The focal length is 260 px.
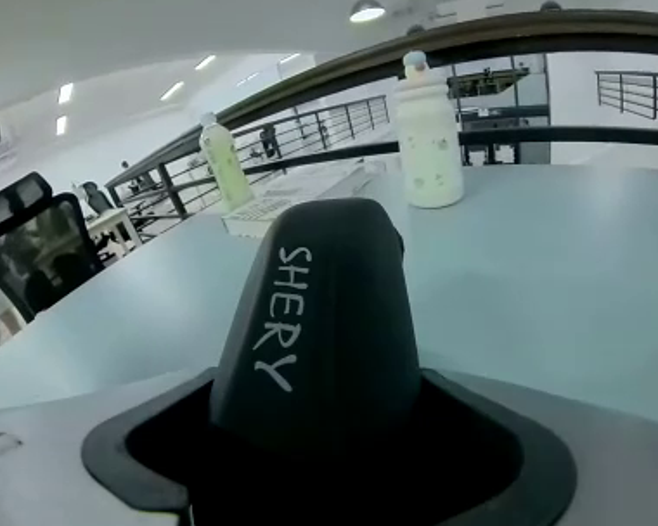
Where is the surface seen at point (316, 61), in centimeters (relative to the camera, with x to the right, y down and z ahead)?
(-25.6, -446.3, 484.5)

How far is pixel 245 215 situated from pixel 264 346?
0.355 meters

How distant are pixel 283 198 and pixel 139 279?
0.994 ft

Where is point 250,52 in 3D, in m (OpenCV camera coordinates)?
(-1.235, -3.326, 3.299)

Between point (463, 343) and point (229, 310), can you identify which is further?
point (229, 310)

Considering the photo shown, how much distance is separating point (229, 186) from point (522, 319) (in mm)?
501

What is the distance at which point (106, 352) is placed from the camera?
250mm

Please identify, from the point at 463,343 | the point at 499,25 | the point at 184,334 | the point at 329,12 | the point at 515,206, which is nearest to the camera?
the point at 463,343

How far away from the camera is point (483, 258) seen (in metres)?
0.227

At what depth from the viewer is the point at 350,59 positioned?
50.6cm

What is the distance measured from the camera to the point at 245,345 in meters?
0.097

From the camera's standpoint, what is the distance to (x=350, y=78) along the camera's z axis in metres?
0.542

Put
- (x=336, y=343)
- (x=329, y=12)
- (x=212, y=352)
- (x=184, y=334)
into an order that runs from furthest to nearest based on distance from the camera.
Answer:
(x=329, y=12) > (x=184, y=334) > (x=212, y=352) > (x=336, y=343)

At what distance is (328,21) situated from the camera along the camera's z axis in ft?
13.030

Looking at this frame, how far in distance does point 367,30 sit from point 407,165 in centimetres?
729.4

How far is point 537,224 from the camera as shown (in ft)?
0.797

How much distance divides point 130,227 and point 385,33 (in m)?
7.523

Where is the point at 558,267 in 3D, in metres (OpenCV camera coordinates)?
(0.198, 0.007, 0.187)

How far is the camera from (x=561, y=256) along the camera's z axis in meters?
0.195

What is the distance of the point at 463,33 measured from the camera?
366 millimetres

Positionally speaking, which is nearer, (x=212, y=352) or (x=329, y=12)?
(x=212, y=352)

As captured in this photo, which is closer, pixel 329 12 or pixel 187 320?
pixel 187 320

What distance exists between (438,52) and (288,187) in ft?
1.384
